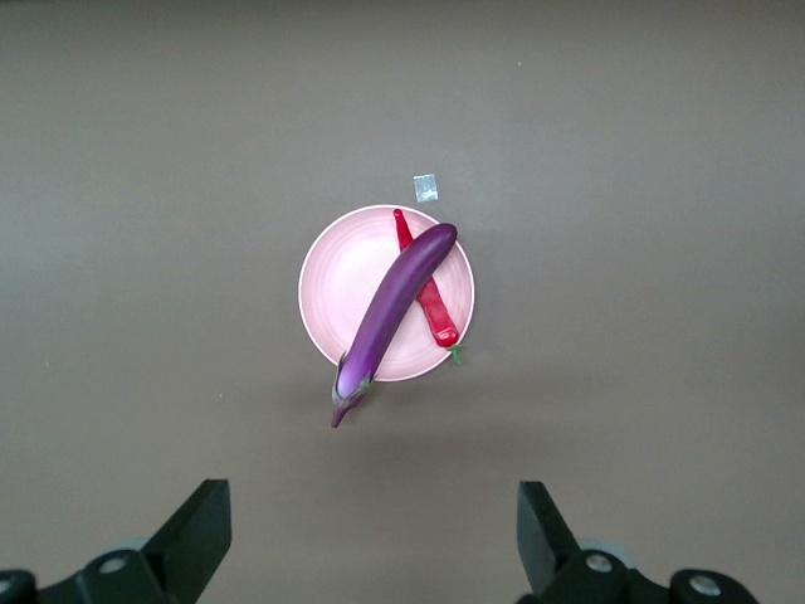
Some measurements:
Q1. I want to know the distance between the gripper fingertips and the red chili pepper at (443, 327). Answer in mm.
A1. 372

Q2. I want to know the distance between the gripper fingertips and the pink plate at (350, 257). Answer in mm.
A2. 421

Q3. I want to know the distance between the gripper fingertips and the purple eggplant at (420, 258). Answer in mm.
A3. 369

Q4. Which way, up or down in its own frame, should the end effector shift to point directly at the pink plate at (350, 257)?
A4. up

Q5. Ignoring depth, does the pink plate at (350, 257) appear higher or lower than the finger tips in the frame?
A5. higher

